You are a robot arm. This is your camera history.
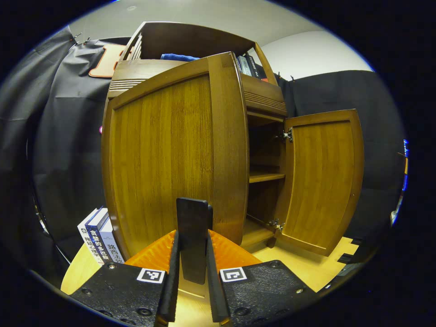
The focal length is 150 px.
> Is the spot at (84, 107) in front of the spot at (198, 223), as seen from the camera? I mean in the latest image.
No
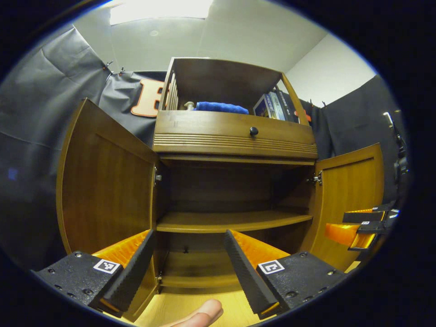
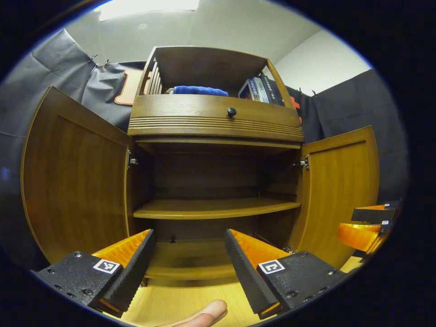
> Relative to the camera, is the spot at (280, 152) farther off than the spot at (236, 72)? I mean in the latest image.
No
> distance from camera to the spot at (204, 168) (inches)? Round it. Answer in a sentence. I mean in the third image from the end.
It's roughly 6 inches from the lens.
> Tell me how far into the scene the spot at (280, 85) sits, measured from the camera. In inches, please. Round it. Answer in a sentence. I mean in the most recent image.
It's about 19 inches away.
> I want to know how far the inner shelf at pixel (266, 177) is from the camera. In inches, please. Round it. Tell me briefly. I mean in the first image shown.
Close to 17 inches.
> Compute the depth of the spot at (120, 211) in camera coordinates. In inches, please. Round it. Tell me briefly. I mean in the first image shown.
Roughly 8 inches.
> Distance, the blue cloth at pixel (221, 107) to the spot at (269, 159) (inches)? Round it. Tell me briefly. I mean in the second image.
approx 9 inches
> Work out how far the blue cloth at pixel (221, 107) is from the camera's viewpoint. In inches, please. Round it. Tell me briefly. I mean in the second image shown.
Roughly 17 inches from the viewpoint.
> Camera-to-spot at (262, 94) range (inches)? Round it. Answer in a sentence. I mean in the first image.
The spot at (262, 94) sits about 15 inches away.
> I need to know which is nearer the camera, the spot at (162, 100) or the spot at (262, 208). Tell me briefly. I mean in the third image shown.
Closer: the spot at (162, 100)
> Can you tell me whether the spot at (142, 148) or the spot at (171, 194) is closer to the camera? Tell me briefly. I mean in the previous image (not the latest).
The spot at (142, 148).
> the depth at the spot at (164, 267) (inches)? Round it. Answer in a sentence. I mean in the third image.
It's about 15 inches away.
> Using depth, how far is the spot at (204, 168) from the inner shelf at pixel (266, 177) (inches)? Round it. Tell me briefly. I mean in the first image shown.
Best guess: 13 inches.
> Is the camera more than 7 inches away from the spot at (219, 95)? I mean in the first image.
No
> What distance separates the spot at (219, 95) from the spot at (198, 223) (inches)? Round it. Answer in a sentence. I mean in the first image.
My estimate is 5 inches.
